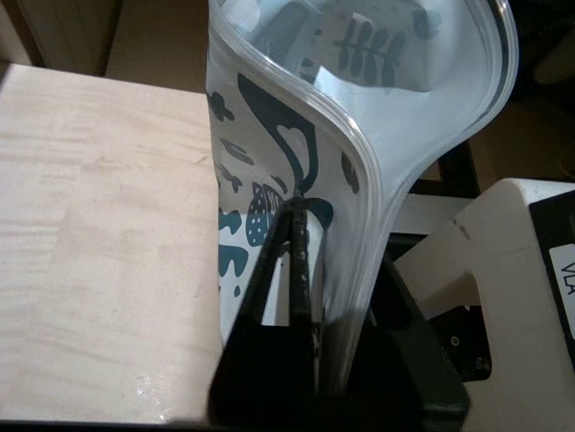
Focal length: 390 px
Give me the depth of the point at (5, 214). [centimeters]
26.8 centimeters
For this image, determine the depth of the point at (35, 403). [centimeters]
22.3 centimeters
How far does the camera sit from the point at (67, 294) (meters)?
0.253 meters
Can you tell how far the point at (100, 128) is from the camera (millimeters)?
312 millimeters
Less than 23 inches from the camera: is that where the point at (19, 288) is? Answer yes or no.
yes
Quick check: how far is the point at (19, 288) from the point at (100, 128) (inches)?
5.3 inches
